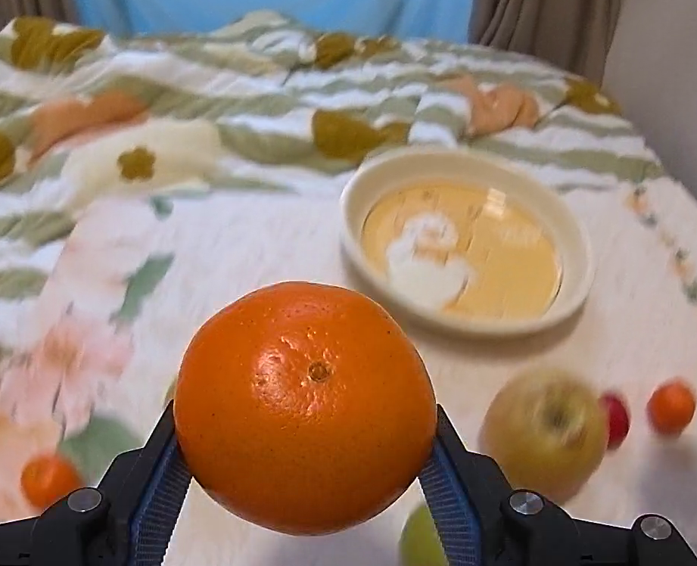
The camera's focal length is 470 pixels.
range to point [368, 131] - 76 cm.
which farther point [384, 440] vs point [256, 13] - Point [256, 13].
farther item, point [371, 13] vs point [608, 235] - Point [371, 13].
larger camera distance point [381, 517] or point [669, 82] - Point [669, 82].
